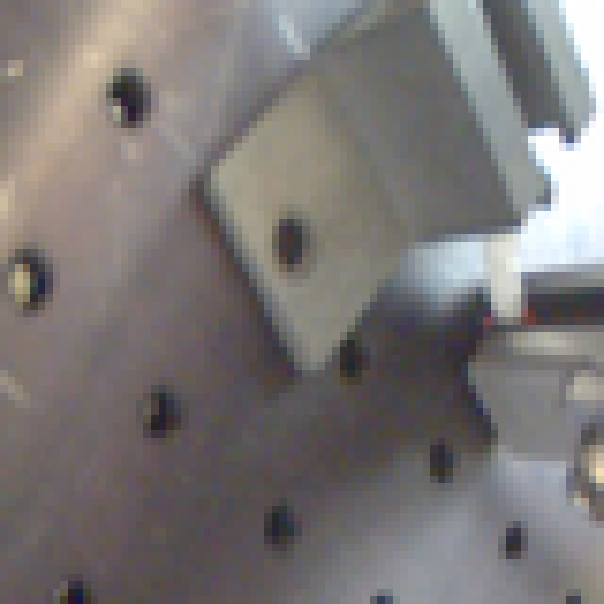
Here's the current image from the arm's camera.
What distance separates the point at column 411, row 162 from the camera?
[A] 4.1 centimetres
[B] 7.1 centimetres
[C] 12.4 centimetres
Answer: C
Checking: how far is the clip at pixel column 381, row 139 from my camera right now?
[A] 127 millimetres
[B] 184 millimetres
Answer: A
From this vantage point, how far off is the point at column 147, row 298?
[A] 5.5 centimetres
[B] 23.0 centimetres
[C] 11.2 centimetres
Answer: C
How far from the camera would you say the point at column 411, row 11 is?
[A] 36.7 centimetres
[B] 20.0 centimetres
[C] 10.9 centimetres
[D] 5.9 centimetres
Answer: C
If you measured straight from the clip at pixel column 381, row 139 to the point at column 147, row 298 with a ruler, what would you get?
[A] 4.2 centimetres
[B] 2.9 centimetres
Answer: A
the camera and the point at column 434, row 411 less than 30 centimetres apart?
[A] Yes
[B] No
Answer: A
